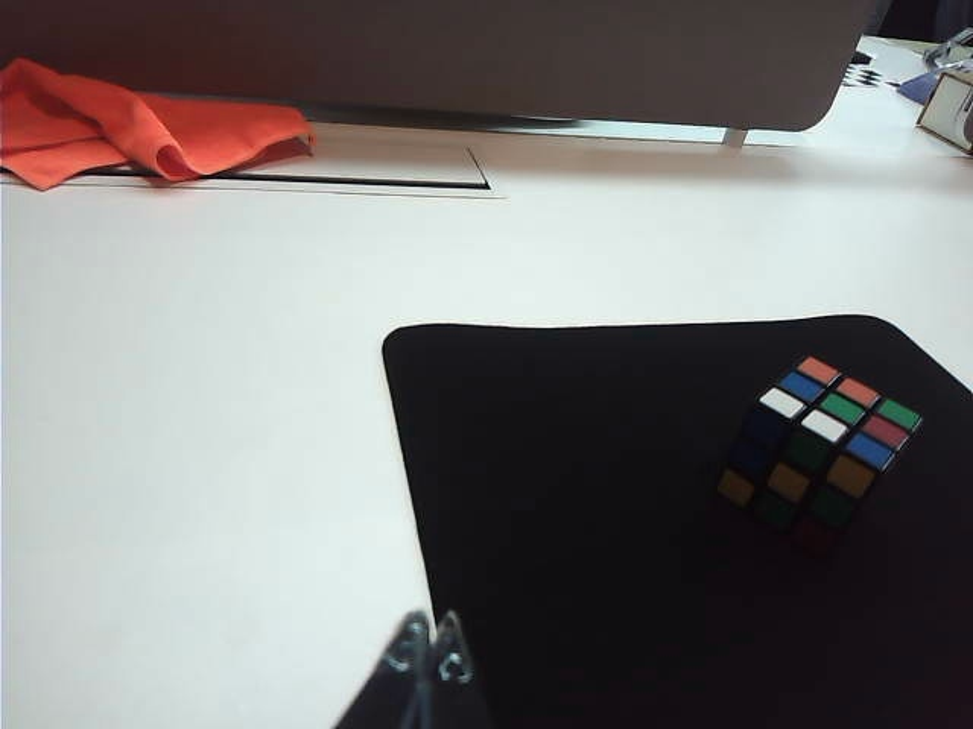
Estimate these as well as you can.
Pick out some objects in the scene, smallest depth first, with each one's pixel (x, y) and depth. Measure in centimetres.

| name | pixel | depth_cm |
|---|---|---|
| rubik's cube | [803, 460] | 29.8 |
| black mouse pad | [569, 511] | 31.3 |
| orange cloth | [53, 126] | 53.6 |
| black monitor | [745, 64] | 70.8 |

